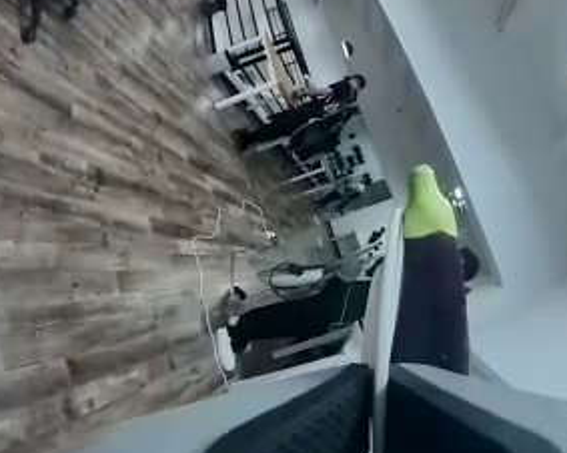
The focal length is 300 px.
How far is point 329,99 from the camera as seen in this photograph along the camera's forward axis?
10.505 feet

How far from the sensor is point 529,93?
2441 mm

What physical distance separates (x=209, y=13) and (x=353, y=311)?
14.155 feet

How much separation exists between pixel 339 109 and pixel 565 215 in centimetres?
275.0

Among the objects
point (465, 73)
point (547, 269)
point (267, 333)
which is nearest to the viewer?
point (267, 333)

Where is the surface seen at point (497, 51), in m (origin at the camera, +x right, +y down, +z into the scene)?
(2.368, -2.115, 2.616)

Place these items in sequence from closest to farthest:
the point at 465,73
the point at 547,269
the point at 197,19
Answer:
the point at 547,269
the point at 465,73
the point at 197,19

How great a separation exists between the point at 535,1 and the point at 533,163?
1724mm

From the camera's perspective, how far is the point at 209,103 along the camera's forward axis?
317.6 cm

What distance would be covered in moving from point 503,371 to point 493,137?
94.94 inches

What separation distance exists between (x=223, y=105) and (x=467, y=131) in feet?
8.704

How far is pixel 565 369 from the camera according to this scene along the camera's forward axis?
3.255 feet

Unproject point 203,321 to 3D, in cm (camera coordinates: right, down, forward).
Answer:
(-50.9, 58.1, 189.5)

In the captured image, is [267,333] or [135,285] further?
[267,333]

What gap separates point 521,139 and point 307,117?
2397 millimetres

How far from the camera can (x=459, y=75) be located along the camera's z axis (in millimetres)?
2758

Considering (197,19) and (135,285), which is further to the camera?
(197,19)

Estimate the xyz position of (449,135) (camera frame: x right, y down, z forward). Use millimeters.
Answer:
(1677, -969, 2719)

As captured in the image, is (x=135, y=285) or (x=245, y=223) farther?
(x=245, y=223)

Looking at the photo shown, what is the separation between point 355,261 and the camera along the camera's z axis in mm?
1671

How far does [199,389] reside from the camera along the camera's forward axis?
1.582 metres

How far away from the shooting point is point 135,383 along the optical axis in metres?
1.240

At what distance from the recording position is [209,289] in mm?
2094
